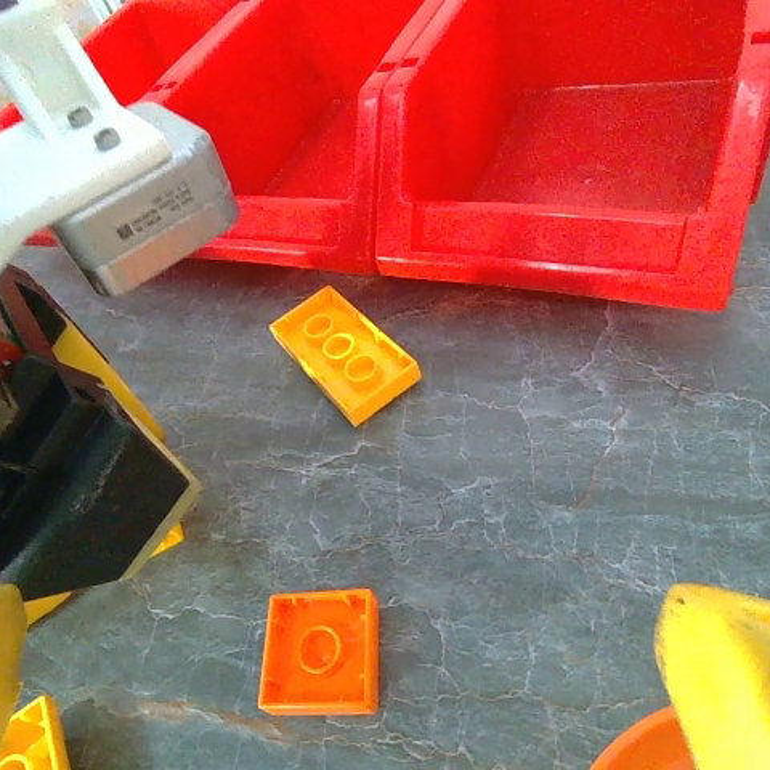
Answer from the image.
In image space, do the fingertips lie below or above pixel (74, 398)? In the picture, the fingertips are below pixel (74, 398).
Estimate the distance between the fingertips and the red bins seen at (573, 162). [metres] 0.262 metres from the fingertips.
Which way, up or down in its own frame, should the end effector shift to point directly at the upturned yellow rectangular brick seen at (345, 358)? Move the gripper down.
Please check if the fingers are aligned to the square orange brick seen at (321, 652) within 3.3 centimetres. no
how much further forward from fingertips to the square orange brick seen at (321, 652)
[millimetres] Looks like 58 millimetres.
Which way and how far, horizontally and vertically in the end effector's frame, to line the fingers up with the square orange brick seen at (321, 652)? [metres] It's 0.006 metres to the left and 0.076 metres down in the gripper's frame.
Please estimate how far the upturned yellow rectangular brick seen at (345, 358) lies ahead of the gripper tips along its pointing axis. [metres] 0.154 metres in the pointing direction.
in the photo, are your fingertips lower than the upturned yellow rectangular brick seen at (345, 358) Yes.
